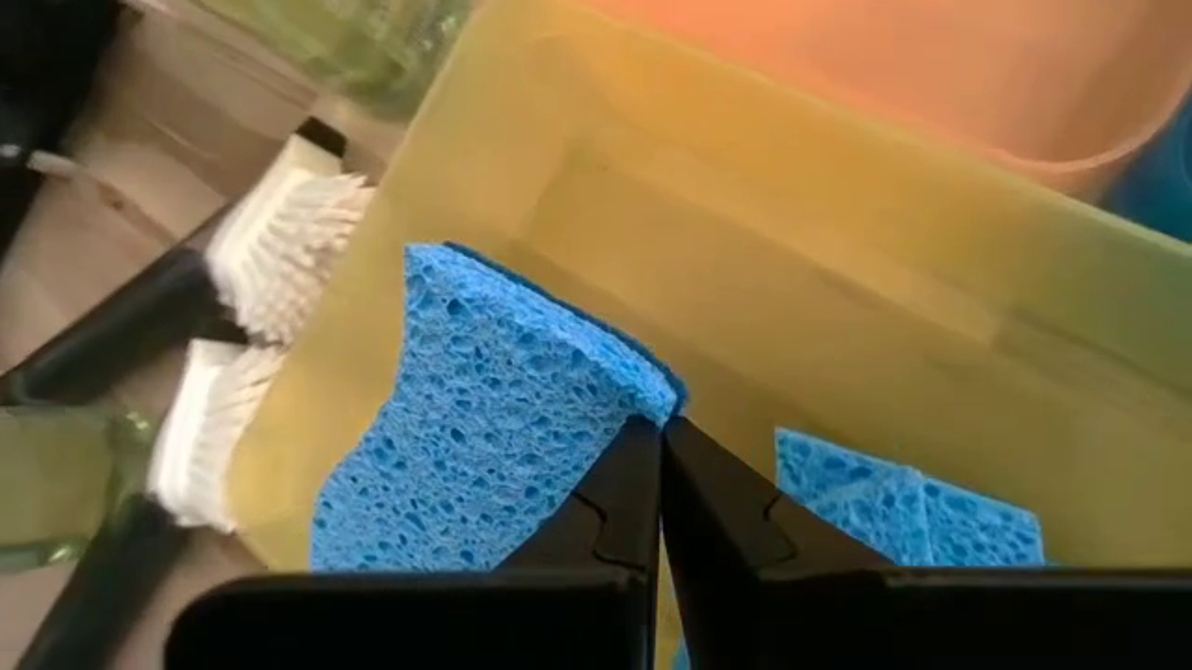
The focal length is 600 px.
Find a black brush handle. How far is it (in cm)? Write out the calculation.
Pixel: (138, 546)
Edges: (71, 575), (136, 619)
Span in the image = √((136 - 71)² + (619 - 575)²) = 78 px
Actual span ≈ 3.5 cm
Depth = focal length × actual span / span in the image = 600 × 3.5 / 78 = 26.9 cm
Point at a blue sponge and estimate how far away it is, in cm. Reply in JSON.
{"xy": [528, 380], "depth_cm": 11.8}
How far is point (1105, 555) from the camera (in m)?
0.163
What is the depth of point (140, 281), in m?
0.271
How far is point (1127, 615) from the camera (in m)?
0.035
